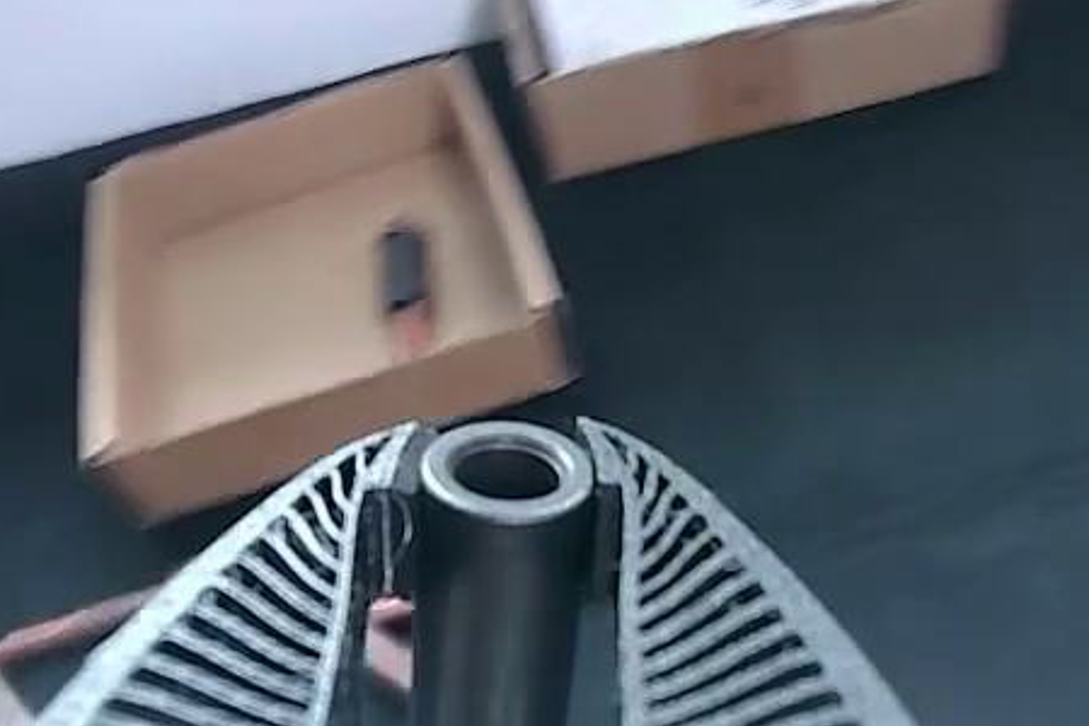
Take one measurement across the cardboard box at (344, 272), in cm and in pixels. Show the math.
True size ≈ 16.3 cm
Edge pixels: (82, 360), (532, 210)
Apparent size = sqrt((532 - 82)^2 + (360 - 210)^2) = 474 px
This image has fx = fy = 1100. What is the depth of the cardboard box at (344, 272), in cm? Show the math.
Distance = focal length * true size / apparent size = 1100 * 16.3 / 474 = 37.8 cm
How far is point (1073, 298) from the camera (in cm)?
35.8
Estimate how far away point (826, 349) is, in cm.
36.7
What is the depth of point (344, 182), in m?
0.48
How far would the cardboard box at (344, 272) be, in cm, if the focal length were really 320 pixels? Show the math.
Distance = focal length * true size / apparent size = 320 * 16.3 / 474 = 11.0 cm
